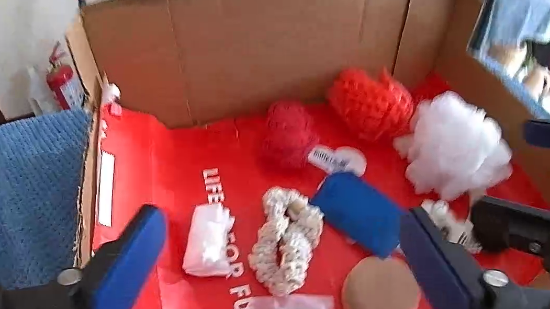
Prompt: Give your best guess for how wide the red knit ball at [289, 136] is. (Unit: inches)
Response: That'd be about 1.8 inches.

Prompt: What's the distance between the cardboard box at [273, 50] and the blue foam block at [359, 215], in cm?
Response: About 15.1 centimeters apart.

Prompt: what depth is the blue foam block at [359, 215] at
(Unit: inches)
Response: 8.7 inches.

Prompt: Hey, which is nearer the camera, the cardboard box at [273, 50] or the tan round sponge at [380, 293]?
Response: The closer one is the tan round sponge.

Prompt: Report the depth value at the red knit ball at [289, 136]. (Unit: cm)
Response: Somewhere near 25.8 centimeters.

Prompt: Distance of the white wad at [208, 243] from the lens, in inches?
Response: It's 7.8 inches away.

